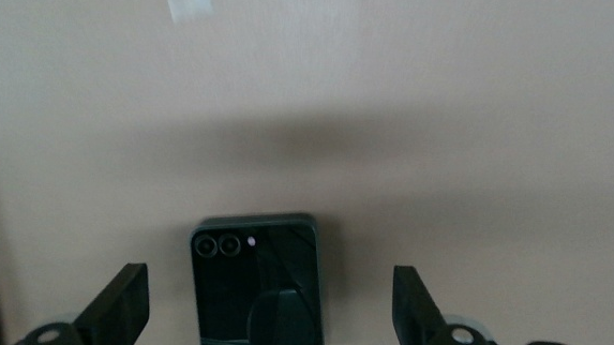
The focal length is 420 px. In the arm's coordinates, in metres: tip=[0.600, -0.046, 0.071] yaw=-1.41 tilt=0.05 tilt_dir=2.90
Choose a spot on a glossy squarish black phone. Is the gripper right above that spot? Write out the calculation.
Glossy squarish black phone: at (258, 286)
Spot straight below the gripper: (281, 217)
Error right in the picture ≈ -0.013 m
Error up in the picture ≈ -0.035 m
Picture right, in the arm's axes = (cos(yaw), sin(yaw)) = (cos(-1.41), sin(-1.41)) = (0.160, -0.987)
Picture up, in the arm's axes = (-sin(yaw), cos(yaw)) = (0.987, 0.160)
Move = error right × picture right + error up × picture up = -0.013 × (0.160, -0.987) + (-0.035) × (0.987, 0.160) = (-0.037, 0.007) m
Target = tip + move = (0.600, -0.046) + (-0.037, 0.007) = (0.563, -0.039) m
Distance to move = √((-0.037)² + 0.007²) = 0.038 m
Lined up (within 0.02 m)? 0.038 ≥ 0.02, so no
